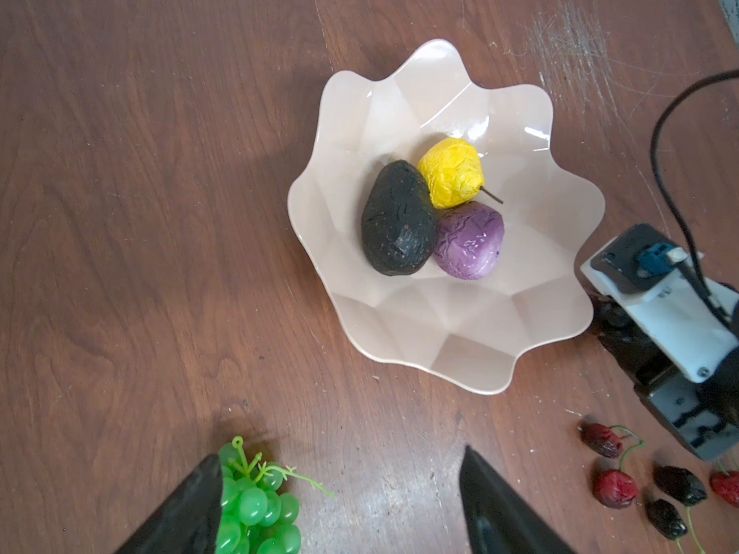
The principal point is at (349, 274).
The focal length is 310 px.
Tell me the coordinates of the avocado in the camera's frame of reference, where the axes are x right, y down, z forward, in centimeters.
(4.0, -4.5, 22.8)
